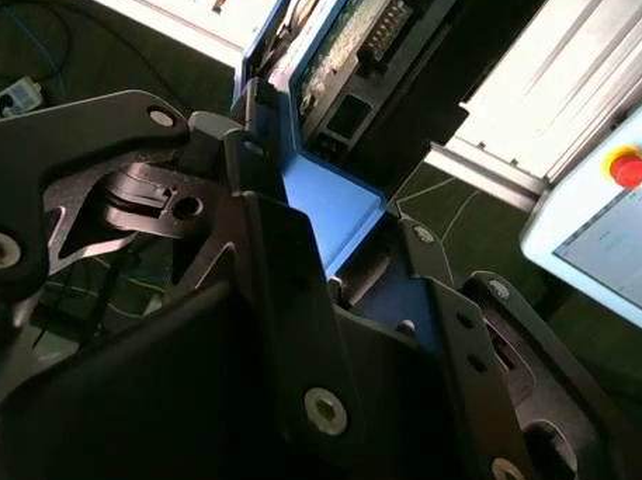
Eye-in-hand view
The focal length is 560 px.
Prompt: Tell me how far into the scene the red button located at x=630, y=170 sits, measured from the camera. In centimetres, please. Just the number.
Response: 47.7

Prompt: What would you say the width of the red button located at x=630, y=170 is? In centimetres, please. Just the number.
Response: 2.8

